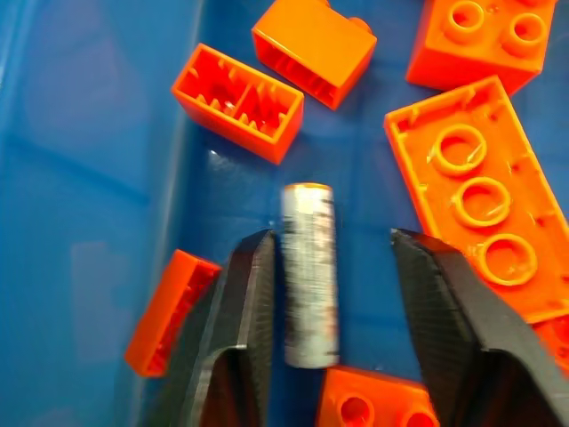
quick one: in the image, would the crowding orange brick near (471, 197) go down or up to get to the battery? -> down
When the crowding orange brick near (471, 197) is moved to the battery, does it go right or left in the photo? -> left
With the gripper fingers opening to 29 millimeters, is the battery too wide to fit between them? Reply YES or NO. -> NO
